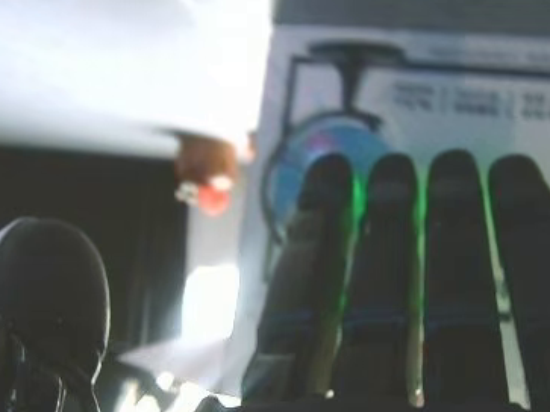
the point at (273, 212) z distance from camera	8 inches
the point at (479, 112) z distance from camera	7 inches
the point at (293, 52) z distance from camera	8 inches
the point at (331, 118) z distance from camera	8 inches
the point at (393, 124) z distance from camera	8 inches
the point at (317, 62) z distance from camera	8 inches
